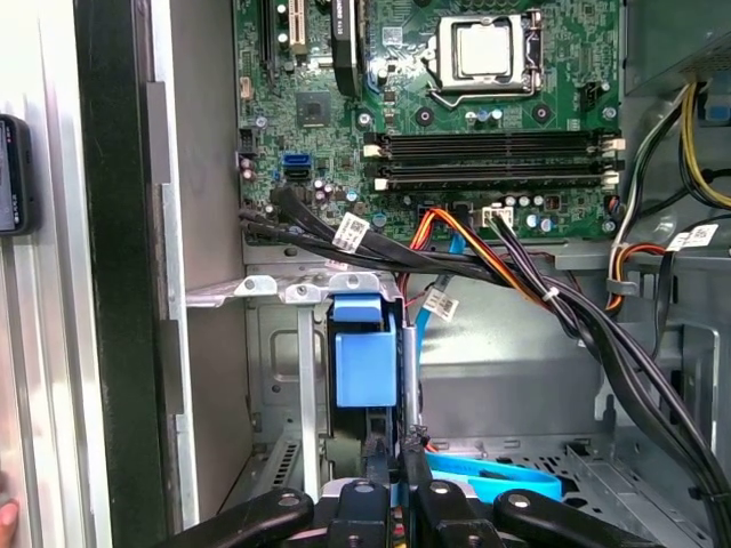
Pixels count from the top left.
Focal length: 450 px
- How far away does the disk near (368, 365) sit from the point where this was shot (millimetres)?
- 158 millimetres
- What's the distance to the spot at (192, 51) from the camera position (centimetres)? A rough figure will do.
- 21 centimetres
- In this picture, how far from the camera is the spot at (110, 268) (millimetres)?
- 139 millimetres
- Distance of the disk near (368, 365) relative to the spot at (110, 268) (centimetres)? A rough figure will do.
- 9 centimetres
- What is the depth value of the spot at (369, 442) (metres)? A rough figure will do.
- 0.16 metres
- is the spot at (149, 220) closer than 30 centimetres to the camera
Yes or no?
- Yes
